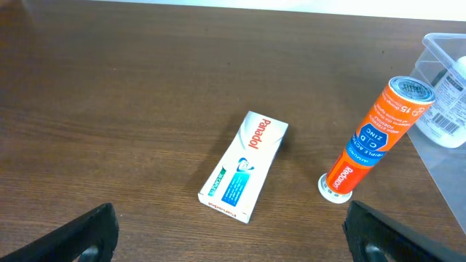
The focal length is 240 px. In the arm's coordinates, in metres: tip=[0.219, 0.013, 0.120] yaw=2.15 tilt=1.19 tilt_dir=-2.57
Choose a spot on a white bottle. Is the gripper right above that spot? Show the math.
White bottle: pixel (440, 123)
Where the gripper would land: below the image
Offset right in the image ~ 0.233 m
Offset up in the image ~ 0.143 m
Image right, in the arm's axes = (cos(yaw), sin(yaw)) = (cos(2.15), sin(2.15)) = (-0.547, 0.837)
Image up, in the arm's axes = (-sin(yaw), cos(yaw)) = (-0.837, -0.547)
Move = offset right * image right + offset up * image up = 0.233 * (-0.547, 0.837) + 0.143 * (-0.837, -0.547) = (-0.247, 0.117) m
Goal = tip + move = (0.219, 0.013) + (-0.247, 0.117) = (-0.028, 0.130) m
Distance to move = sqrt((-0.247)**2 + 0.117**2) = 0.273 m
Lined up (within 0.02 m)? 0.273 >= 0.02, so no
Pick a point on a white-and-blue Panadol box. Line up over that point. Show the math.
White-and-blue Panadol box: pixel (230, 190)
Where the gripper would land: below the image
Offset right in the image ~ 0.001 m
Offset up in the image ~ 0.065 m
Image right, in the arm's axes = (cos(yaw), sin(yaw)) = (cos(2.15), sin(2.15)) = (-0.547, 0.837)
Image up, in the arm's axes = (-sin(yaw), cos(yaw)) = (-0.837, -0.547)
Move = offset right * image right + offset up * image up = 0.001 * (-0.547, 0.837) + 0.065 * (-0.837, -0.547) = (-0.055, -0.035) m
Goal = tip + move = (0.219, 0.013) + (-0.055, -0.035) = (0.164, -0.022) m
Distance to move = sqrt((-0.055)**2 + (-0.035)**2) = 0.065 m
Lined up to begin with (within 0.02 m)? 0.065 >= 0.02, so no
